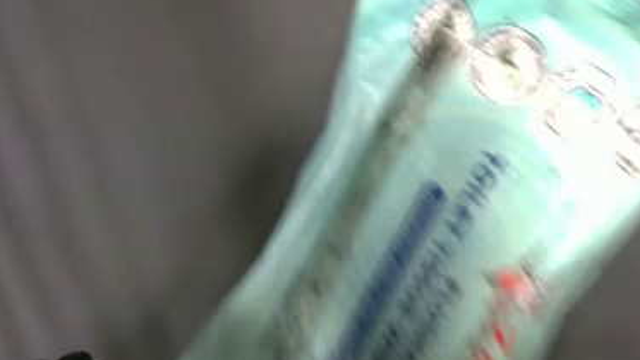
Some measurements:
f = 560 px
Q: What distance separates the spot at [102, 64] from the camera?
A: roughly 134 millimetres
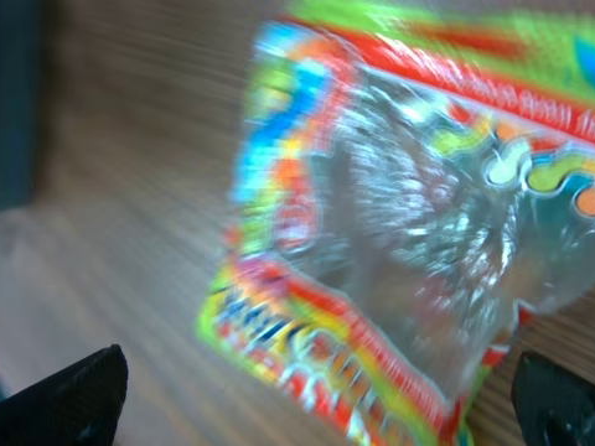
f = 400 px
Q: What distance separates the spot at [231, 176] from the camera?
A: roughly 189 millimetres
